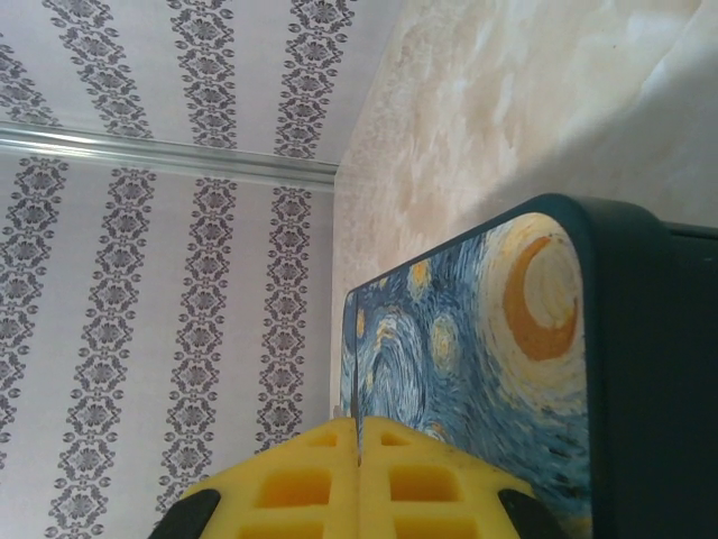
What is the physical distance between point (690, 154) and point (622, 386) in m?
0.106

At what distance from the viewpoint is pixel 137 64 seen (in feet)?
1.876

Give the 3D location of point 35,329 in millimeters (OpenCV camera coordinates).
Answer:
(-479, 82, 646)

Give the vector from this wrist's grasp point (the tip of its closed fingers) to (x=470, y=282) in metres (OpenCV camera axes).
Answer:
(0.023, -0.034, 0.002)

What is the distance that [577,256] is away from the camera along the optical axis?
0.064 meters

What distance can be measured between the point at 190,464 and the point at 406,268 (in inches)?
25.24

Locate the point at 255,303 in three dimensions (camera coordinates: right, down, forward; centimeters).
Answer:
(-17.4, 4.9, 73.7)

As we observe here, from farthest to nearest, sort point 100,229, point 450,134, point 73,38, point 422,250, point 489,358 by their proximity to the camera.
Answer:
point 100,229 → point 73,38 → point 422,250 → point 450,134 → point 489,358

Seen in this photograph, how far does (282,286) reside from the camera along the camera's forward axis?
0.756 m

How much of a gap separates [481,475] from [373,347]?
101mm

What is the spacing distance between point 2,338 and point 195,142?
0.412 meters

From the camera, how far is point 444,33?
319mm

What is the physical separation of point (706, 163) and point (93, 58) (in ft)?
2.199

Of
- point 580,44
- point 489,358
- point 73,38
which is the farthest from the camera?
point 73,38

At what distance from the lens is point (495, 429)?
0.269 ft

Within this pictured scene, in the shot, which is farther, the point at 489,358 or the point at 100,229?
the point at 100,229

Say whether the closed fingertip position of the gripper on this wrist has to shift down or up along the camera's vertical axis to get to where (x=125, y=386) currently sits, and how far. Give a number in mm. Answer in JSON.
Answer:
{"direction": "down", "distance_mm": 133}

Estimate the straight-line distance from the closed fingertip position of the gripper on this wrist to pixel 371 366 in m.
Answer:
0.074

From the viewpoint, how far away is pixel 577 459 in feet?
0.200

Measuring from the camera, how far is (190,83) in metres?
0.606

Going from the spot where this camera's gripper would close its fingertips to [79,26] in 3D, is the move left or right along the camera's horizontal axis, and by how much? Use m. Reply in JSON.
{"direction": "left", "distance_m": 0.330}

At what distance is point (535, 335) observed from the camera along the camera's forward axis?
72 millimetres

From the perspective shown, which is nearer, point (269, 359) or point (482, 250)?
point (482, 250)

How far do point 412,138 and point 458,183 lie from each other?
114 millimetres

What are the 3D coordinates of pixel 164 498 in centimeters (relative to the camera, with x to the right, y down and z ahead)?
(-28.0, 32.1, 62.8)

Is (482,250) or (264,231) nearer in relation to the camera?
(482,250)

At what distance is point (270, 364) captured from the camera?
71.6 cm
